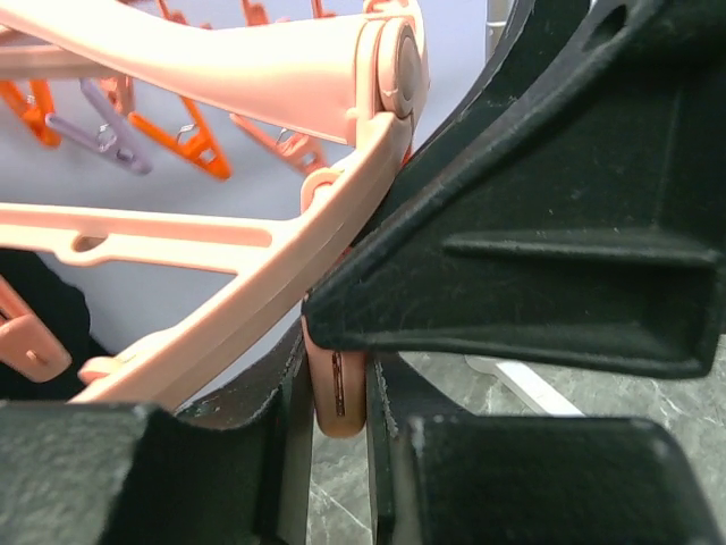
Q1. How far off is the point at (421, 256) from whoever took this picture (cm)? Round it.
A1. 9 centimetres.

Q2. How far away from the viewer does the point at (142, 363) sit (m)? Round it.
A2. 0.08 metres.

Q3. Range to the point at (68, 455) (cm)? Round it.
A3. 3 centimetres.

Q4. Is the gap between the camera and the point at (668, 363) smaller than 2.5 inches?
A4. No.

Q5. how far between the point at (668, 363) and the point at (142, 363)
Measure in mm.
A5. 98 millimetres.

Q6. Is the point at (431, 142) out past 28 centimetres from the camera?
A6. No.

